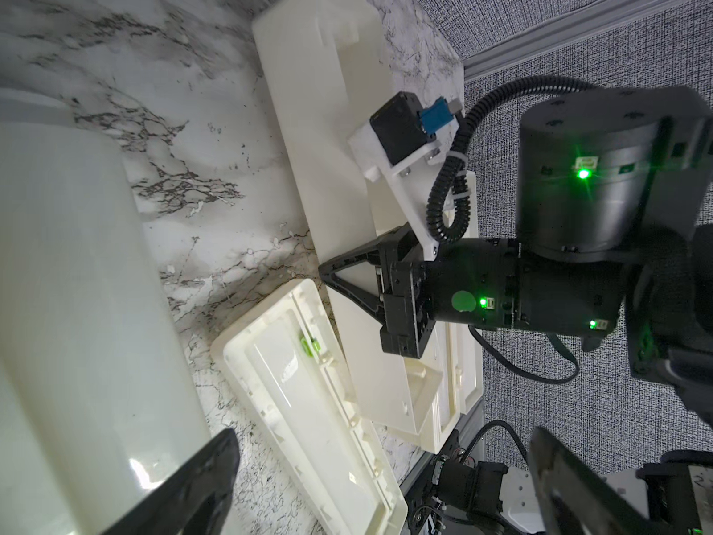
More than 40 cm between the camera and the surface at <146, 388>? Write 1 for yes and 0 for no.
0
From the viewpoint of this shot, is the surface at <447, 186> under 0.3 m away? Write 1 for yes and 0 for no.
1
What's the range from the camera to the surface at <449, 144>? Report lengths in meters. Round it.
0.16 m
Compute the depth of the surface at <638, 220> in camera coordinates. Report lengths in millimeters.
121 mm
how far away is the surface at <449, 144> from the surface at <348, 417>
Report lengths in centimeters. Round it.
28 cm
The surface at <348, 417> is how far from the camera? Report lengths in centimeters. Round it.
32 cm
